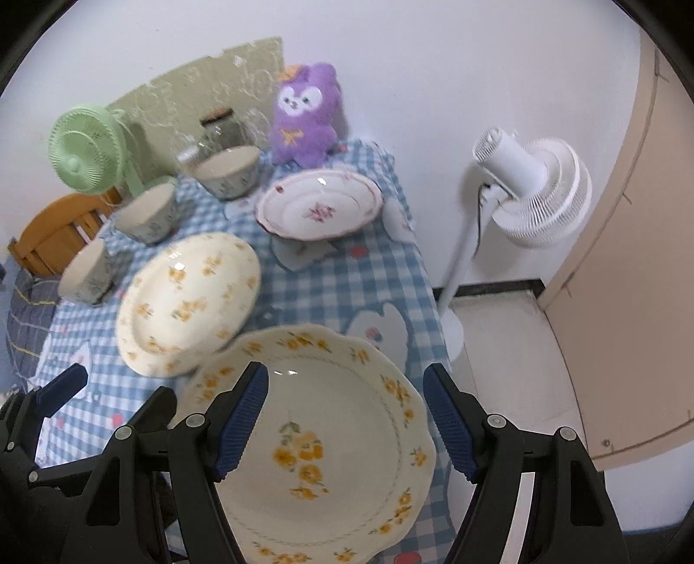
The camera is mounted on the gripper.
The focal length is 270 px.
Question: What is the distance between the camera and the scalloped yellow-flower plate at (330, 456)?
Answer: roughly 18.7 cm

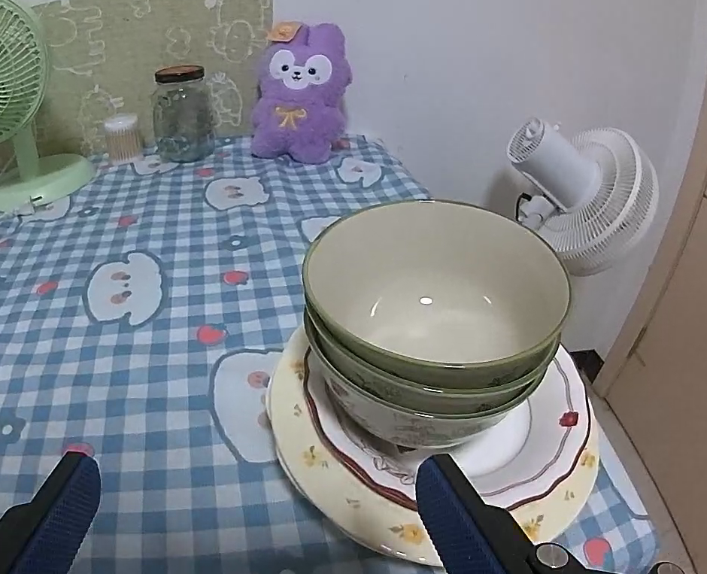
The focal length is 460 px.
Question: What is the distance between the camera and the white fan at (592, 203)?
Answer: roughly 70.8 cm

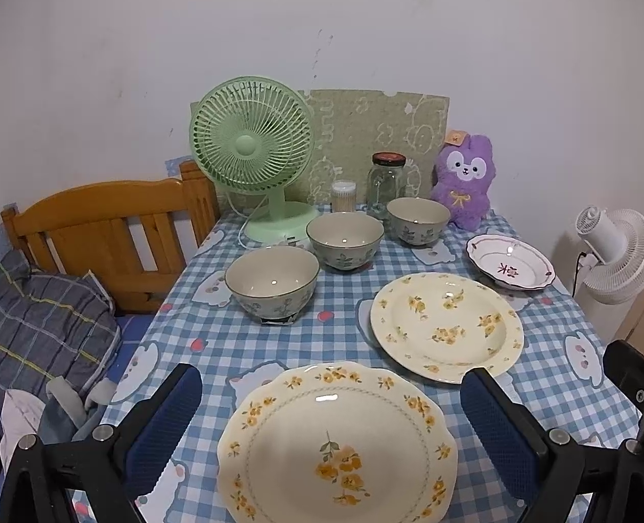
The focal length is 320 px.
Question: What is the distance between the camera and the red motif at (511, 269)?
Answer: roughly 50.0 cm

